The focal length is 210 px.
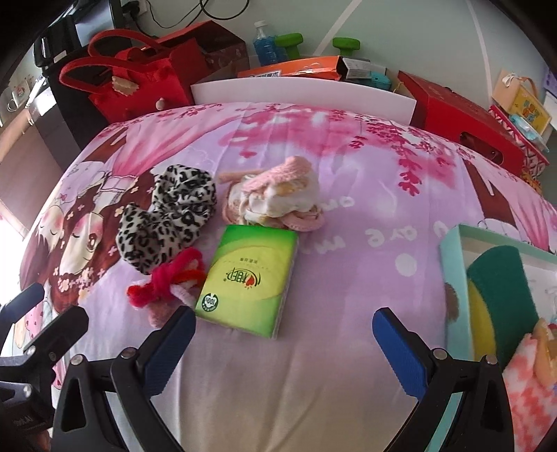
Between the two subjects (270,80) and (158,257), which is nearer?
(158,257)

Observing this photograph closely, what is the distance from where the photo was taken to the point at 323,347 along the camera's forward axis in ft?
0.374

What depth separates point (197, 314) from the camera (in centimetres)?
10.8

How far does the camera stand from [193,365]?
10.8 centimetres

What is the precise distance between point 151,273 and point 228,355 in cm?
7.3

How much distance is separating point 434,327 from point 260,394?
4.77 inches

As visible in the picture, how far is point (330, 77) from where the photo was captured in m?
0.252

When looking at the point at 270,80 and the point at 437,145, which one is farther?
the point at 270,80

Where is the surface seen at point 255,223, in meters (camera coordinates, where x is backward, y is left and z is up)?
(-0.135, 0.017, 0.014)

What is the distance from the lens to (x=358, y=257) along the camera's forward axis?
0.144 metres

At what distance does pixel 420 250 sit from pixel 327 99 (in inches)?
10.85

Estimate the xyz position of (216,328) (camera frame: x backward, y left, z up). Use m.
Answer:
(-0.121, 0.041, -0.051)

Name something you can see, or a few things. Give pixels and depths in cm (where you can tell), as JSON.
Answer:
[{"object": "green tissue pack", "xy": [250, 277], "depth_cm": 11.5}, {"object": "pink-white cloth", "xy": [528, 392]}, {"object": "blue bottle", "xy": [265, 45]}, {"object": "white board", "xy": [303, 90], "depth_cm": 27.7}, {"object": "cartoon-print bedspread", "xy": [348, 243], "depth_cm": 15.0}, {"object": "pale teal box", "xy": [453, 264], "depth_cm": 11.6}]

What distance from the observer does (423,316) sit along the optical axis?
4.62 inches

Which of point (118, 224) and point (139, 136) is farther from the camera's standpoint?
point (139, 136)

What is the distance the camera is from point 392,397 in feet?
0.303

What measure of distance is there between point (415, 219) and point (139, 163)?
1.049ft

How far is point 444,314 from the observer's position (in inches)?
4.55
